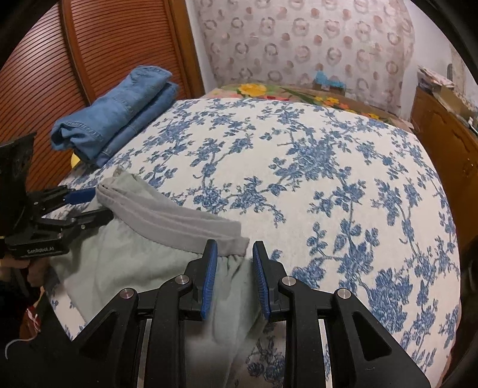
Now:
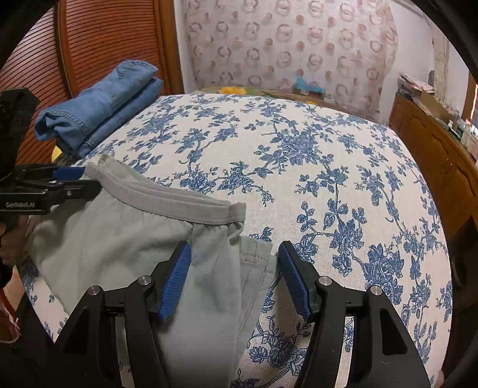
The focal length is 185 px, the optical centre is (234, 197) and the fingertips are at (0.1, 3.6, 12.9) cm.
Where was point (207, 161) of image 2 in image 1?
[220, 176]
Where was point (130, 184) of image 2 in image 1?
[141, 210]
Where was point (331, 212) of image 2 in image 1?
[343, 234]
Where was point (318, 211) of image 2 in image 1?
[330, 232]
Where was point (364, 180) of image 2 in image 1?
[381, 196]
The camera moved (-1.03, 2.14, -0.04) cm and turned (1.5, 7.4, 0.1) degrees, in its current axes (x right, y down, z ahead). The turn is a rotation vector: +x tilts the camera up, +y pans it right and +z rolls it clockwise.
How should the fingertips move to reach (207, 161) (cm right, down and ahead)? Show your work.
Match in image 1: (220, 176)
Lens distortion: small
Corrected for the turn = (220, 176) rotated by (-1.5, -7.4, -0.1) degrees = (196, 181)
Disparity in y = 181 - 161 = 20 px
Pixels from centre = 181 - 197 = -16 px
Depth = (focal length * move down - pixels from centre * move ahead) / disparity = (185 * 2.14 - (-16) * (-0.04)) / 20 = (395.9 - 0.64) / 20 = 395.26 / 20 = 19.8 cm
Right of the camera: about -3.0 cm
Down from the camera: about -4.0 cm
Offset = (right, down, depth) - fingertips = (-3.0, -4.0, 19.8) - (0.1, 3.6, 12.9) = (-3.1, -7.6, 6.9) cm
Is that point where the fingertips would close? no
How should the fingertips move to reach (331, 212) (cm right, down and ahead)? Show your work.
Match in image 1: (343, 234)
Lens distortion: too large to triangulate
Depth: about 14.1 cm
Right of the camera: about 8.3 cm
Down from the camera: about 1.3 cm
Offset = (right, down, depth) - fingertips = (8.3, 1.3, 14.1) - (0.1, 3.6, 12.9) = (8.2, -2.3, 1.2) cm
Is that point where the fingertips would close? no
